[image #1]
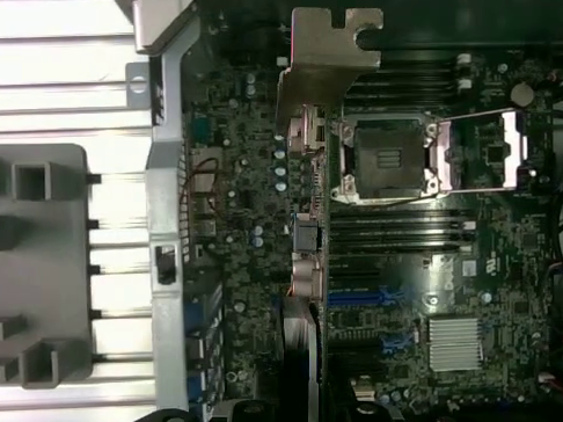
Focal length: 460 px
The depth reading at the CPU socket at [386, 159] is 384 millimetres.
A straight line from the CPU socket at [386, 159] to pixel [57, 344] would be 321 millimetres long.
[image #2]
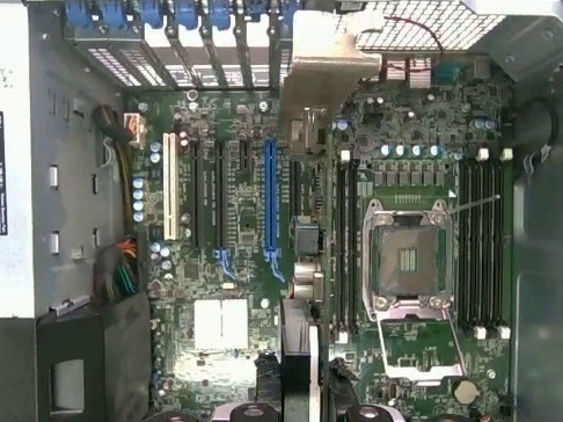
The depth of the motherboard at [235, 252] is 381 millimetres.
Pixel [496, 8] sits 254 millimetres from the camera.
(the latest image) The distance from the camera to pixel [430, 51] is 351 millimetres.
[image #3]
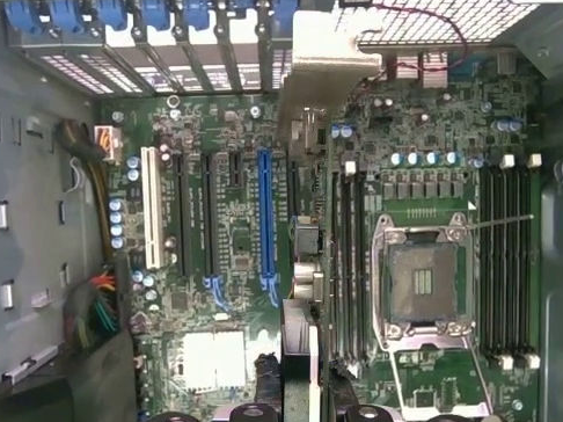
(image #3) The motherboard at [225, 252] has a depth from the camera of 336 millimetres.
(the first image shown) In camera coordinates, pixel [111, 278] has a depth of 400 millimetres.
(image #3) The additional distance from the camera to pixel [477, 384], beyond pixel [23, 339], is 117 millimetres.
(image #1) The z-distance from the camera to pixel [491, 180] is 387 millimetres.
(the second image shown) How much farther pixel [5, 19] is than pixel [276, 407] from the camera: 124 millimetres.
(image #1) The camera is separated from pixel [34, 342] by 390 millimetres.
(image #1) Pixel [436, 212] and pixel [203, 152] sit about 198 millimetres from each other.
